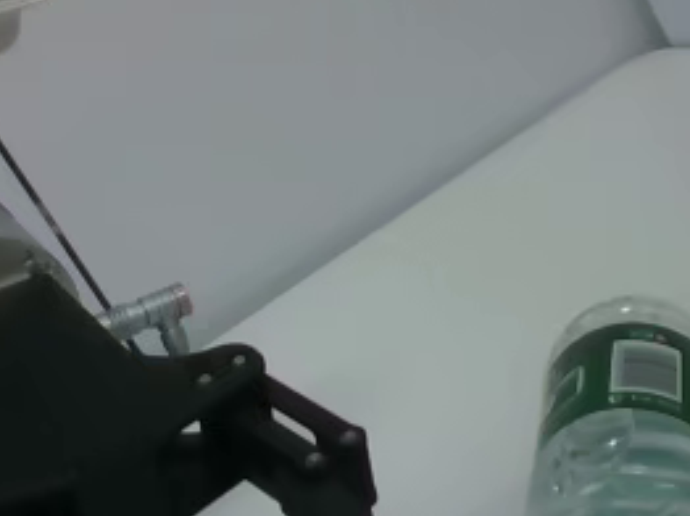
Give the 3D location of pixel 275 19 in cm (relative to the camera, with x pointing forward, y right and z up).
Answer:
(89.5, -3.9, 13.3)

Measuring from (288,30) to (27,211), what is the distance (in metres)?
0.176

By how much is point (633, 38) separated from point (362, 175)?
0.188 m

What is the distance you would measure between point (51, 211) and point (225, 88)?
0.118m

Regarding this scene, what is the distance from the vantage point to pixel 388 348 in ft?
2.470

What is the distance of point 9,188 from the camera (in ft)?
2.830

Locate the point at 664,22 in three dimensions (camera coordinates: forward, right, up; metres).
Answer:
(0.939, 0.188, 0.139)

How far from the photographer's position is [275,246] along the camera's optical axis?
0.917m

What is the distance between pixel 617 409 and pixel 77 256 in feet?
1.584

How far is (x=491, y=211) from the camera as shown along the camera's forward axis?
0.847m

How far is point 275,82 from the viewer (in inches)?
35.49

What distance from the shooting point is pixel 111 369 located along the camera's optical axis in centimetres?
40.4

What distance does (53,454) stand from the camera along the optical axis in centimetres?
37.9

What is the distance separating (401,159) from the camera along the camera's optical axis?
0.932 meters

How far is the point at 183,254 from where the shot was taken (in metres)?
0.901

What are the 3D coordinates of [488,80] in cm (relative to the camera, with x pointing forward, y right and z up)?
(94.1, 8.5, 10.5)

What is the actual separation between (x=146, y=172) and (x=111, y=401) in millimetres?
503

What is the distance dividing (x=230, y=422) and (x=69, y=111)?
0.497 m
